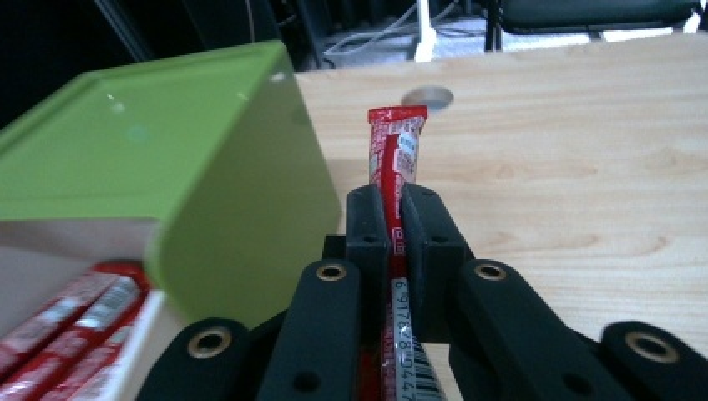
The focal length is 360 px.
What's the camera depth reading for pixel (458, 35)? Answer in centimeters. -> 167 cm
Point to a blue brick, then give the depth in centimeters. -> No blue brick in view, so I can't say.
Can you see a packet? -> yes
